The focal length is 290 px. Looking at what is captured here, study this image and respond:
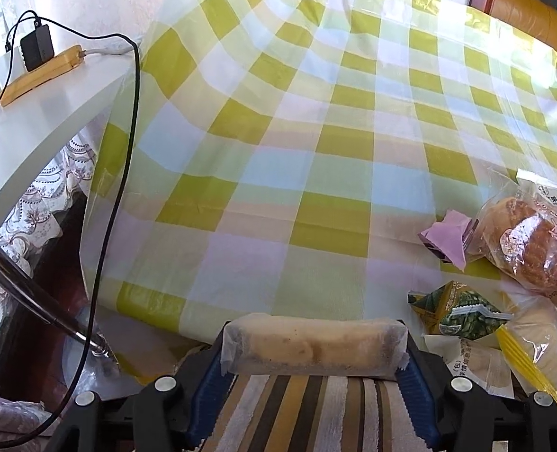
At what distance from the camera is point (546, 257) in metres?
0.14

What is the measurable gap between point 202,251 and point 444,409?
0.18 meters

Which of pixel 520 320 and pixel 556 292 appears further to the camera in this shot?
pixel 556 292

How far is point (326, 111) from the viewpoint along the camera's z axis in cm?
32.9

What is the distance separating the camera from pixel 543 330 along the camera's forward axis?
96mm

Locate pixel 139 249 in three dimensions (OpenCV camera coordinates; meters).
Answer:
(-0.110, 0.016, 0.212)

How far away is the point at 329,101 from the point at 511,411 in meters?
0.36

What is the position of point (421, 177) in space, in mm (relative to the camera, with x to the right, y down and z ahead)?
(135, -49, 253)

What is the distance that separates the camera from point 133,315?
0.18m

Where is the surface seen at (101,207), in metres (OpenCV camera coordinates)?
(-0.147, -0.019, 0.211)

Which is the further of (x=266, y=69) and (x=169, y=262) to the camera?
(x=266, y=69)

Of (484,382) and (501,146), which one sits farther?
(501,146)

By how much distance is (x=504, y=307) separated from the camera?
0.16m

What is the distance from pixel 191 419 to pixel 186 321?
0.12 metres

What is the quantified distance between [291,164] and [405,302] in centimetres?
15.8

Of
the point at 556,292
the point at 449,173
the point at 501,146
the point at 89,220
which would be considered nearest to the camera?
the point at 556,292

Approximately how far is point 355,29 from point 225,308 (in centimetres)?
50.6

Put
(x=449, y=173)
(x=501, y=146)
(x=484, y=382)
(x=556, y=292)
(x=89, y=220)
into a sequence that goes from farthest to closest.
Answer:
(x=501, y=146) > (x=449, y=173) > (x=89, y=220) > (x=556, y=292) > (x=484, y=382)

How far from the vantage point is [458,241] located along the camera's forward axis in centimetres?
16.7

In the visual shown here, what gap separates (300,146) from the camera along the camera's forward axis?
28.4cm

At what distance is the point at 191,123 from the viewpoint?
275 mm

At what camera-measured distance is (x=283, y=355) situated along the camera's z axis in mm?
98
